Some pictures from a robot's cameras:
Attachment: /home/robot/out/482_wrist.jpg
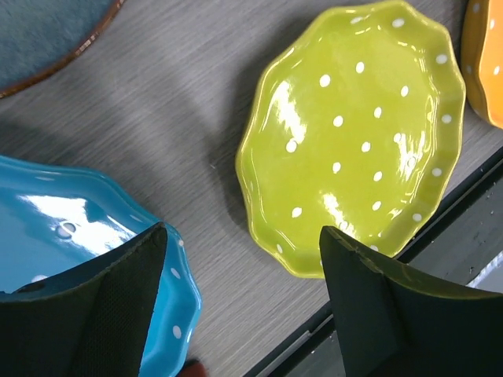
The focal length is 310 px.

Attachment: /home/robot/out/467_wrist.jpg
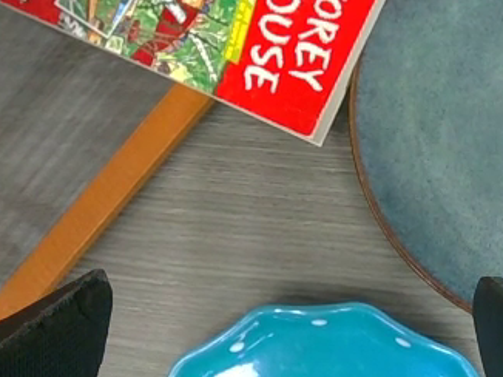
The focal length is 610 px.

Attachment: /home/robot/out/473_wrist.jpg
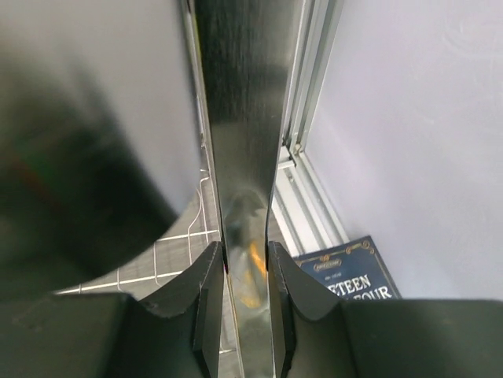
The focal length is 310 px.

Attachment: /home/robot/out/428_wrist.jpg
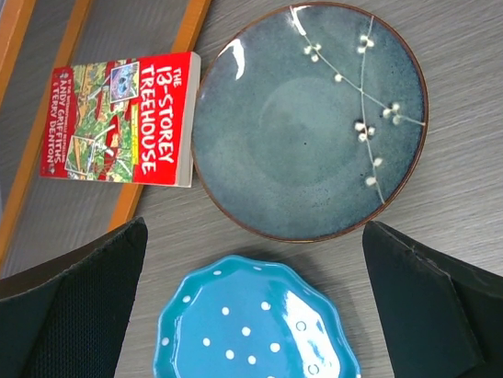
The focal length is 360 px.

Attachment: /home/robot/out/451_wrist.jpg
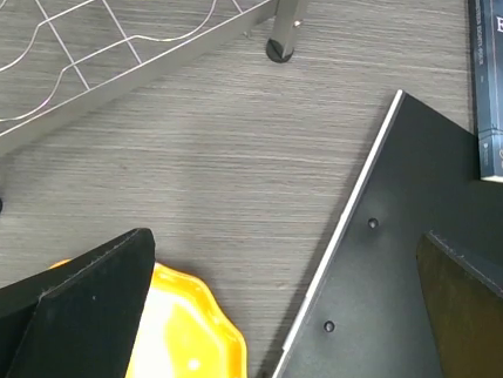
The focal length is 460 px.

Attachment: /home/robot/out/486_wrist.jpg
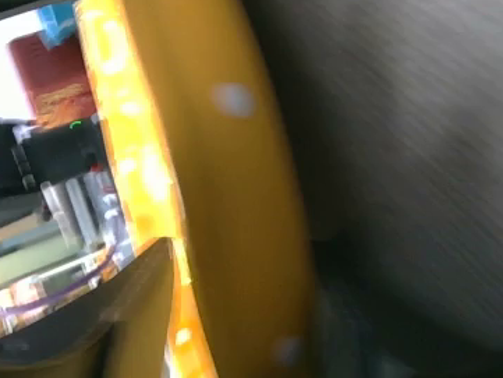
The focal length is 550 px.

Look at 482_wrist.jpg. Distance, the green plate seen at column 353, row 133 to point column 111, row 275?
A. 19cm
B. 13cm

A.

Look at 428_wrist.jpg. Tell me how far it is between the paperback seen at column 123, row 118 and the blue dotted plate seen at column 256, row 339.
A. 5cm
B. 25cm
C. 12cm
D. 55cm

B.

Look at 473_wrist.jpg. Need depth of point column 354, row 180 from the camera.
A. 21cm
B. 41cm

B.

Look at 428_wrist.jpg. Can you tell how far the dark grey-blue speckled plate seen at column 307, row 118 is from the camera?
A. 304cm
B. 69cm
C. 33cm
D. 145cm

C.

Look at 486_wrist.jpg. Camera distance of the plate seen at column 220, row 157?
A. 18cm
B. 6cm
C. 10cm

C.

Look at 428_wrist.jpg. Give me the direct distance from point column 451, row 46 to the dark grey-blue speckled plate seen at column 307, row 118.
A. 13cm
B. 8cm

A.

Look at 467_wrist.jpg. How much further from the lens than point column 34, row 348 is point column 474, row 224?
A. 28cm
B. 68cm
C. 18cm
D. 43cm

C.

